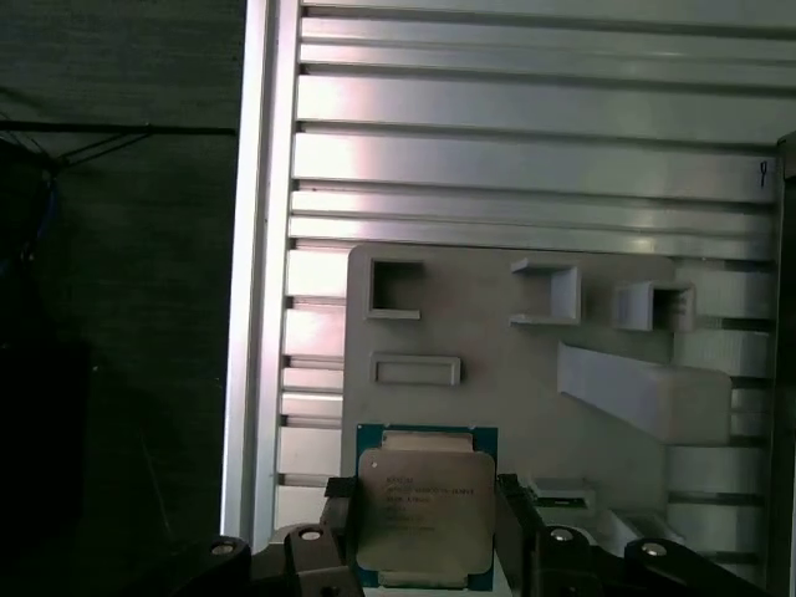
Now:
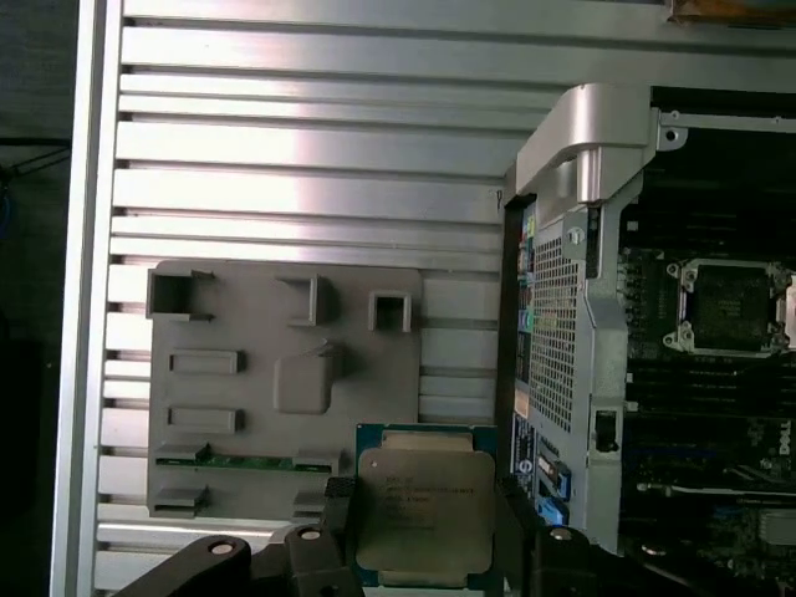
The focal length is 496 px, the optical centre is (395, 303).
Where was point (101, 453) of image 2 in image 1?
[277, 482]
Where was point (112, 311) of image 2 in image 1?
[289, 307]
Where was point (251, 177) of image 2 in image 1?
[466, 143]
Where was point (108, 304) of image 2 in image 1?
[286, 298]
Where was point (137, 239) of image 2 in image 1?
[324, 219]
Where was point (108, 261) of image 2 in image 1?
[286, 246]
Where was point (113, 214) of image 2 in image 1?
[293, 189]
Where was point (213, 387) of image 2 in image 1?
[424, 401]
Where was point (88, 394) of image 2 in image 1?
[261, 409]
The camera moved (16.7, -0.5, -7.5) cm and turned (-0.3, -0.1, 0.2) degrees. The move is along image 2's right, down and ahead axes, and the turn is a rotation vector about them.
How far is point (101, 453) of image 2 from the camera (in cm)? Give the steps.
Match in image 1: (277, 482)
Lens distortion: small
Without the rotation = (277, 482) rotated by (0.3, 0.1, -0.2) degrees = (279, 479)
Parallax in x = 279 - 101 = 178 px
Pixels from centre = 279 - 395 = -116 px
Depth = (focal length × move right - pixels from centre × move ahead) / parallax = (496 × 16.7 - (-116) × (-7.5)) / 178 = (8283.2 - 870) / 178 = 7413.2 / 178 = 41.6 cm
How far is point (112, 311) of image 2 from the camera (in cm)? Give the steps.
Match in image 1: (289, 307)
Lens distortion: small
Without the rotation = (289, 307) rotated by (0.3, 0.1, -0.2) degrees = (290, 305)
Parallax in x = 290 - 112 = 178 px
Pixels from centre = 290 - 395 = -105 px
Depth = (focal length × move right - pixels from centre × move ahead) / parallax = (496 × 16.7 - (-105) × (-7.5)) / 178 = (8283.2 - 787.5) / 178 = 7495.7 / 178 = 42.1 cm
